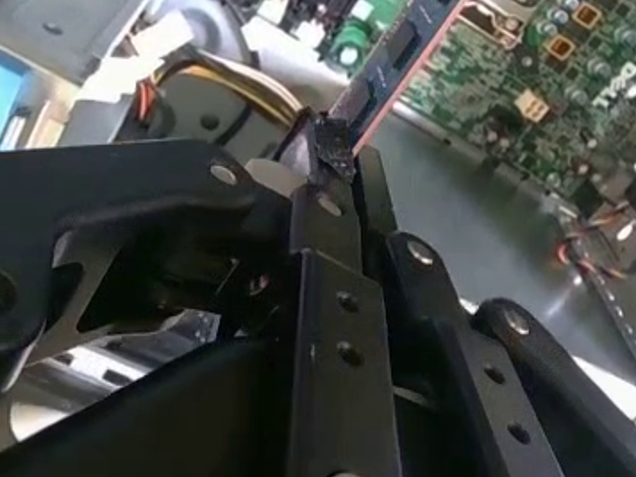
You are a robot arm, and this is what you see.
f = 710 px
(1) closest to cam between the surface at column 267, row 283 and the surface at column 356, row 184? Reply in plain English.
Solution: It looks like the surface at column 267, row 283 is nearer.
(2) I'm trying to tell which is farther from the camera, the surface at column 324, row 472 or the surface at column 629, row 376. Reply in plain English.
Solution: The farther one is the surface at column 629, row 376.
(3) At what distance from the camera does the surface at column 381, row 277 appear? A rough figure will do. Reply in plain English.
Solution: About 12 cm from the camera.
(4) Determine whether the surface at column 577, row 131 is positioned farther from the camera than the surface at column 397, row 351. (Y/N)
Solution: Y
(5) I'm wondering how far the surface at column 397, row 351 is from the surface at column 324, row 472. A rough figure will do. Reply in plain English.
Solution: About 4 cm apart.
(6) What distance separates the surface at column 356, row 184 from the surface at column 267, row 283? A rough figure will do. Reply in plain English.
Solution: roughly 4 cm
